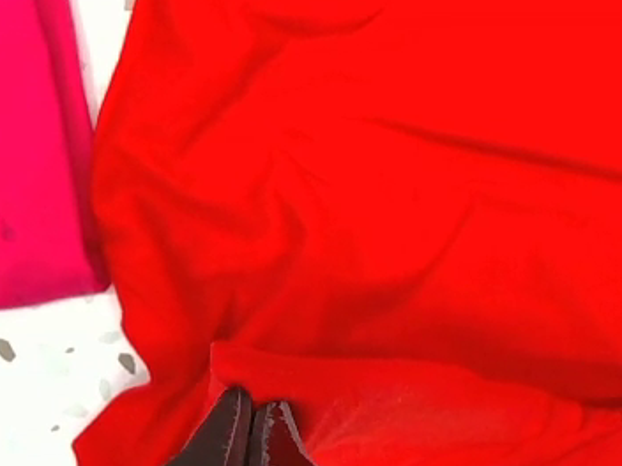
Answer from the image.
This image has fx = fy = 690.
Q: Can you tell how far the spot at pixel (354,78) is from the camera in centimeters? Just the number.
A: 34.3
Q: Tell me the distance from the viewpoint to the spot at pixel (227,82). Report lengths in centimeters. Just the number.
A: 33.4
Q: How far away from the viewer does the spot at pixel (20,412) sit in centimeters? Just the number.
A: 35.0
Q: dist the spot at pixel (354,78) to the spot at pixel (412,447) in centimeters? Just the number.
A: 18.0
